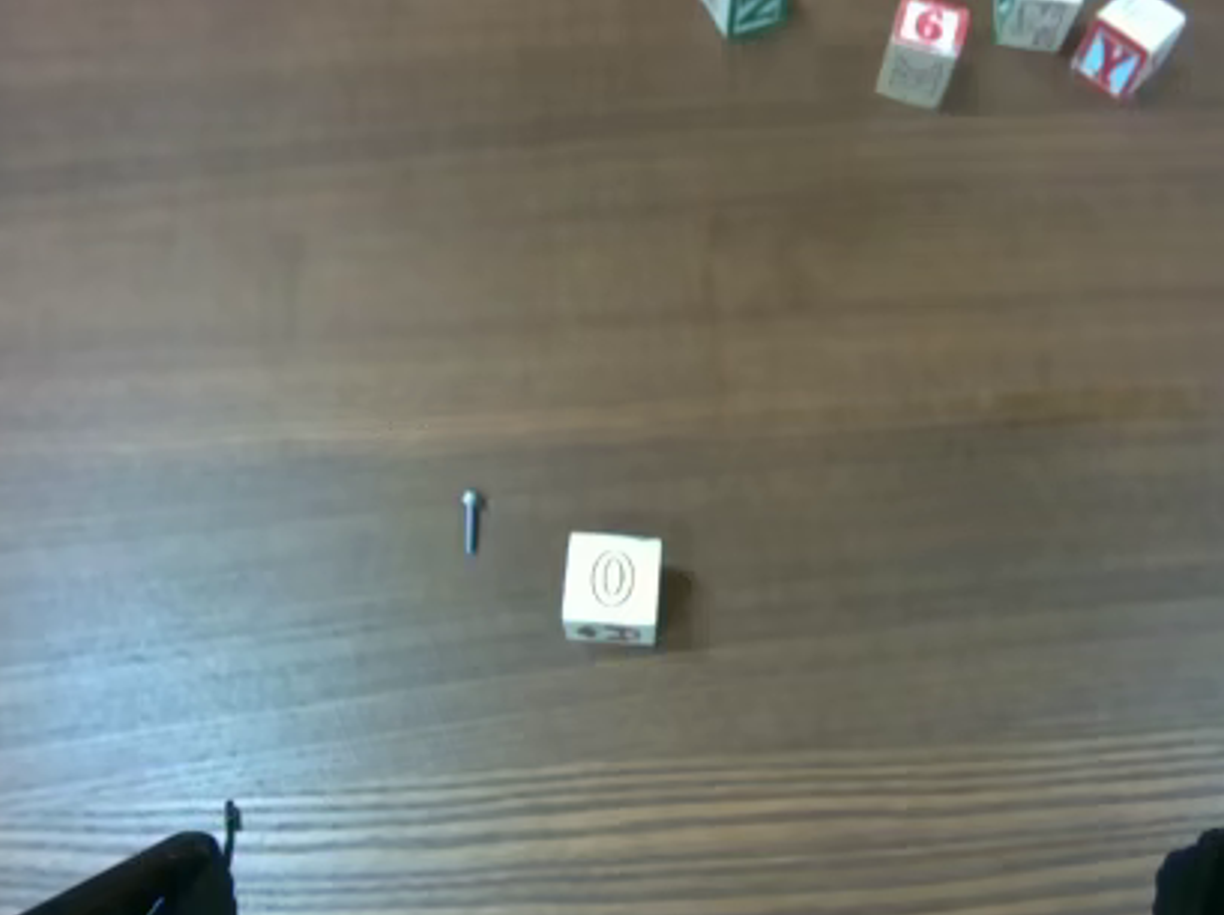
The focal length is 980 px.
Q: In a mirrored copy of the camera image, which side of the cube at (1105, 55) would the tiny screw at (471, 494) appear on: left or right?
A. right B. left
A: A
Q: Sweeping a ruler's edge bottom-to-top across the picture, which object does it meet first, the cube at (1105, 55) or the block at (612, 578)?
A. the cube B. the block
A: B
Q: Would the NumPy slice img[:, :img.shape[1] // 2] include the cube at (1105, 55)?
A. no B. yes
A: A
